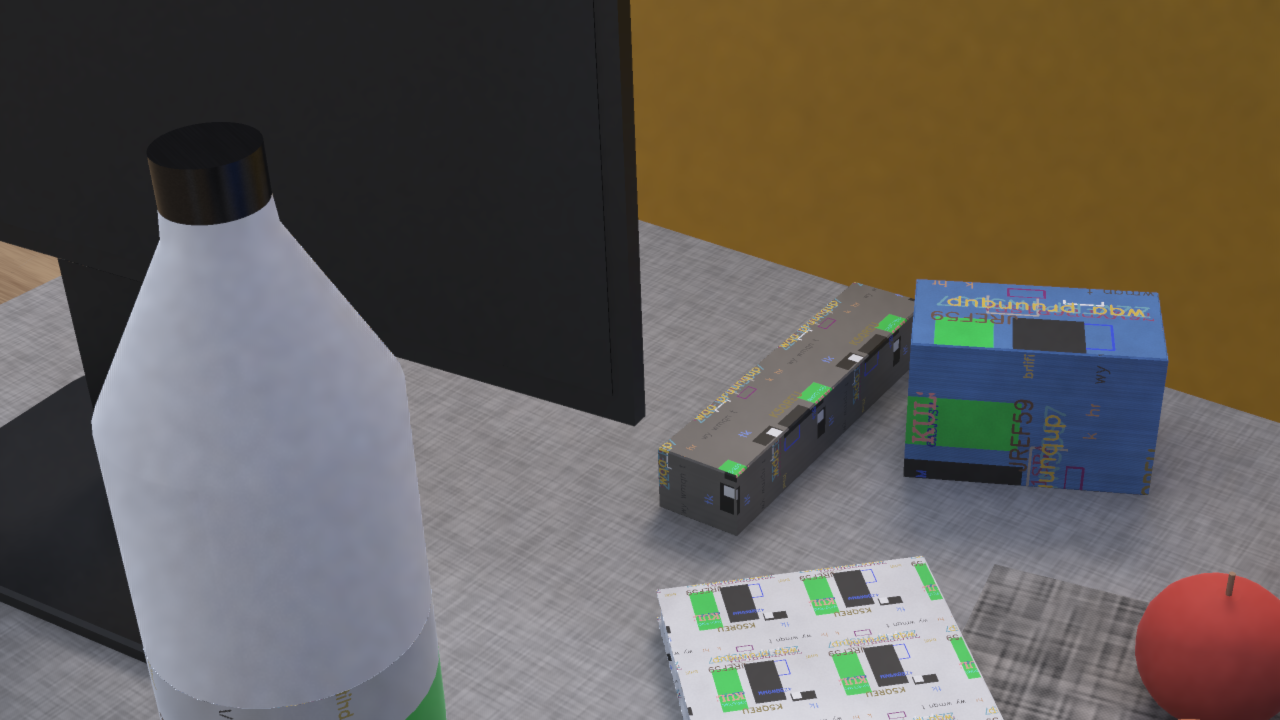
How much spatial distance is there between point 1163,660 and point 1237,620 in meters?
0.03

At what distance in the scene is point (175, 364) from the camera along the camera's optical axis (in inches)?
17.85

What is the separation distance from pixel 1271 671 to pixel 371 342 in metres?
0.38

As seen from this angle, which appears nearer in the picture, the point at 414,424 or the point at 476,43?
the point at 476,43

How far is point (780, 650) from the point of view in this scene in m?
0.71

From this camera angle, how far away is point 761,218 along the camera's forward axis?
1.38 m

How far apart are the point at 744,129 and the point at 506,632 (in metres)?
0.68

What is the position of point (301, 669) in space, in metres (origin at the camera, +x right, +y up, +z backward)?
(-0.096, -0.088, -0.489)

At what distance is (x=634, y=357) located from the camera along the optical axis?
0.63 m

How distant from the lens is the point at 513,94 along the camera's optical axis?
1.955 feet

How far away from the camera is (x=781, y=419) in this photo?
0.83 m

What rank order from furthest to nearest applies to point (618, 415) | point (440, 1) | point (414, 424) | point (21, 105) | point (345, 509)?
point (414, 424), point (21, 105), point (618, 415), point (440, 1), point (345, 509)

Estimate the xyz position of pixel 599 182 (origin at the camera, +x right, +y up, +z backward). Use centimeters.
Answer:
(-1.4, 6.1, -59.5)

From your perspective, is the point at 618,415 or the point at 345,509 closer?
the point at 345,509

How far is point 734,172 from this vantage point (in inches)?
54.04

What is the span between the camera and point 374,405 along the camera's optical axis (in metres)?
0.47

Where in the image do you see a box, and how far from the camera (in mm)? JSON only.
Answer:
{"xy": [787, 410], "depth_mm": 836}

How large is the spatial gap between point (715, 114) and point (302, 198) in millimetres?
722
